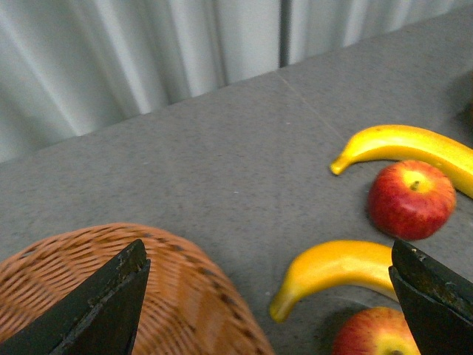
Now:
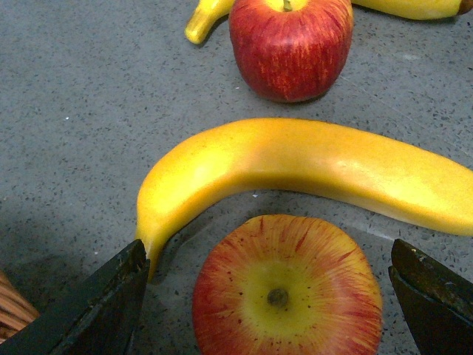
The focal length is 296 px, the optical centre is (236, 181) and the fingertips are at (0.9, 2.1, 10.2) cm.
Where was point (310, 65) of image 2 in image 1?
[422, 225]
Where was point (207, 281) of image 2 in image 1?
[354, 332]
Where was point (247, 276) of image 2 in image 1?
[380, 338]
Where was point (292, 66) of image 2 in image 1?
[411, 222]
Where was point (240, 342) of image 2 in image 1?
out of view
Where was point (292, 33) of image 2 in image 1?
[418, 206]
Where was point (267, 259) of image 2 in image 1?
[393, 332]
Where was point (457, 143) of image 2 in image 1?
out of view
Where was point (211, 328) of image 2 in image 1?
out of view
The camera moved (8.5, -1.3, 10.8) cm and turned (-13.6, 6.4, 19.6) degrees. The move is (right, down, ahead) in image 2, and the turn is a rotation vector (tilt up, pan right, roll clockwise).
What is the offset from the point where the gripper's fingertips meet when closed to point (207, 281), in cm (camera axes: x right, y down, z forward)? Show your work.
Same point in image 1: (354, 332)
Lens distortion: small
Corrected for the turn = (354, 332) rotated by (13.6, -6.4, -19.6) degrees = (338, 212)
Shift in x = 338 - 207 = 131 px
Pixels from centre = 338 - 236 = 102 px
Depth = (focal length · move right - pixels from centre · move ahead) / shift = (296 · 8.5 - 102 · 10.8) / 131 = (2516 - 1101.6) / 131 = 1414.4 / 131 = 10.8 cm
Right of the camera = (x - centre x) · depth / focal length = (207 - 236) · 10.8 / 296 = -1.1 cm
Down from the camera = (y - centre y) · depth / focal length = (281 - 181) · 10.8 / 296 = 3.6 cm
From the fingertips = (right, down, depth) - fingertips = (-1.1, 3.6, 10.8) - (0.9, 2.1, 10.2) = (-2.0, 1.5, 0.6) cm
Between the fingers? maybe
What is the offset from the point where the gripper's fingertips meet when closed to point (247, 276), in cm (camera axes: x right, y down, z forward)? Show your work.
Same point in image 1: (380, 338)
Lens distortion: small
Corrected for the turn = (380, 338) rotated by (13.6, -6.4, -19.6) degrees = (361, 209)
Shift in x = 361 - 247 = 114 px
Pixels from centre = 361 - 236 = 125 px
Depth = (focal length · move right - pixels from centre · move ahead) / shift = (296 · 8.5 - 125 · 10.8) / 114 = (2516 - 1350) / 114 = 1166 / 114 = 10.2 cm
Right of the camera = (x - centre x) · depth / focal length = (247 - 236) · 10.2 / 296 = 0.4 cm
Down from the camera = (y - centre y) · depth / focal length = (276 - 181) · 10.2 / 296 = 3.3 cm
From the fingertips = (right, down, depth) - fingertips = (0.4, 3.3, 10.2) - (0.9, 2.1, 10.2) = (-0.5, 1.2, 0.0) cm
Between the fingers? maybe
